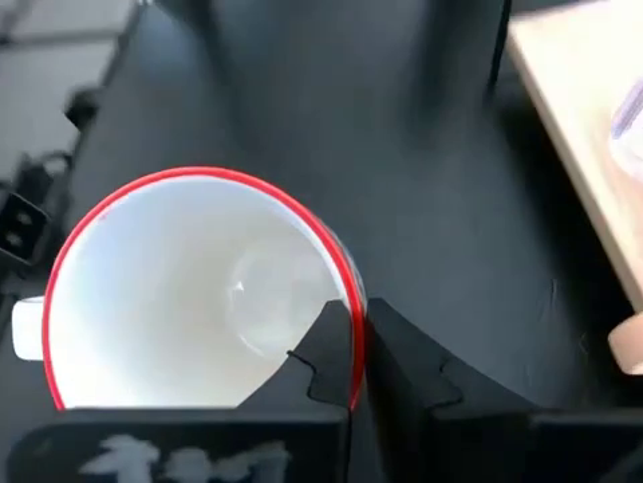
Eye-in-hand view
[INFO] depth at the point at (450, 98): 34 cm
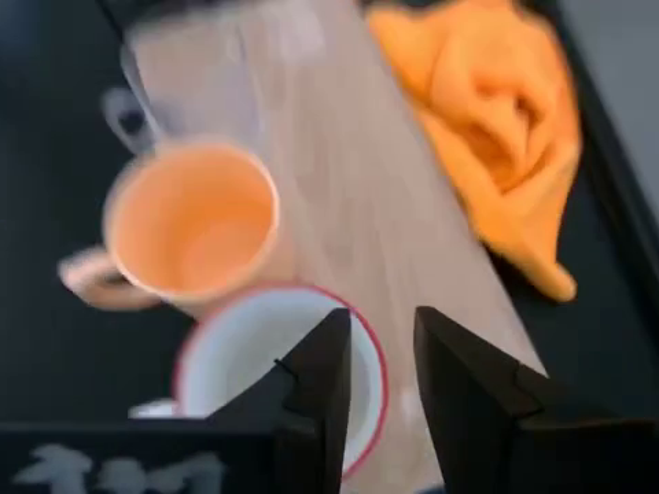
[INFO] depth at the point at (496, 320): 29 cm
